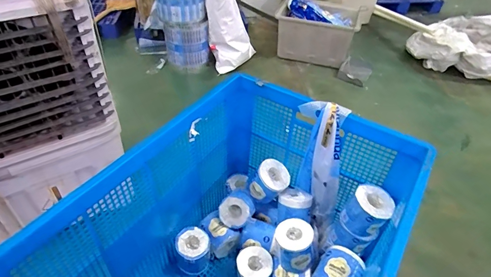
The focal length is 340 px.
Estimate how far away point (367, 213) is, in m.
0.840
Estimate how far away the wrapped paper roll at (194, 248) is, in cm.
103.0
